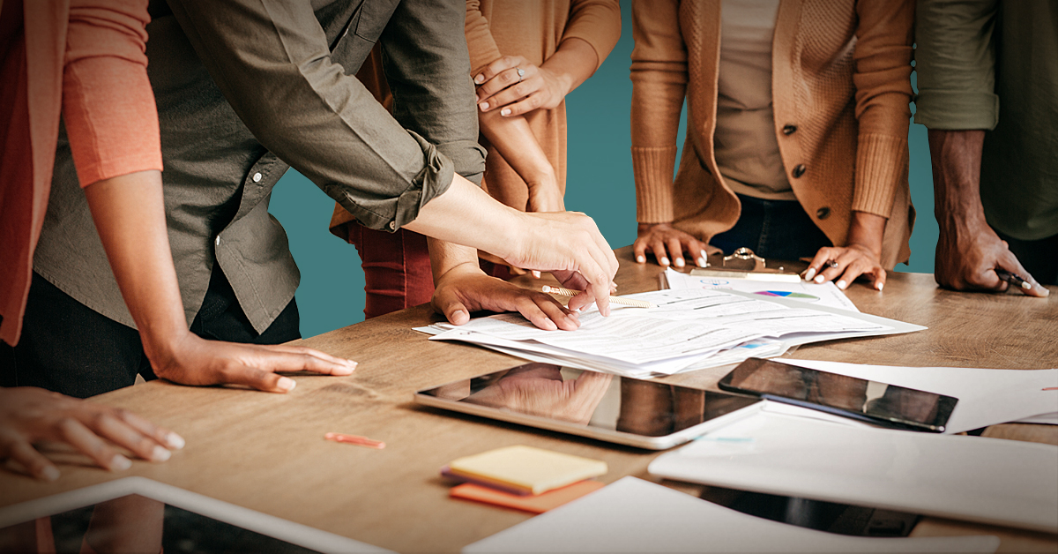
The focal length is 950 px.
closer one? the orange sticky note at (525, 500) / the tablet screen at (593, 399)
orange sticky note

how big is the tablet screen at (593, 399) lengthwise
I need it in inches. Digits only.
9.6

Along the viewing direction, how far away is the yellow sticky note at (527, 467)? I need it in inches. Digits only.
22.5

